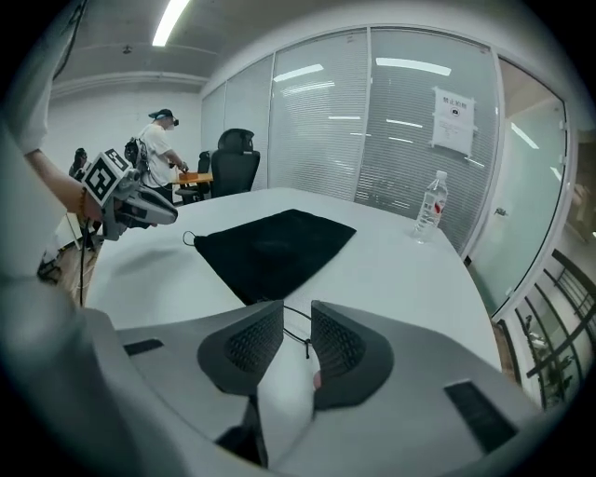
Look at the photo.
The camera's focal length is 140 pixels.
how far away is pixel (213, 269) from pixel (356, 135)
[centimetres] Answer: 131.4 centimetres
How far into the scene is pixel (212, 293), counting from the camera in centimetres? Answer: 17.9 centimetres
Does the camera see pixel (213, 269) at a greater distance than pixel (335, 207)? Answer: nope
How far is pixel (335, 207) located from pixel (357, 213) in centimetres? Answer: 10.3 centimetres
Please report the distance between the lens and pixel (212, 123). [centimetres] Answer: 195.9 centimetres
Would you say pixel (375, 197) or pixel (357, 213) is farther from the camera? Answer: pixel (375, 197)
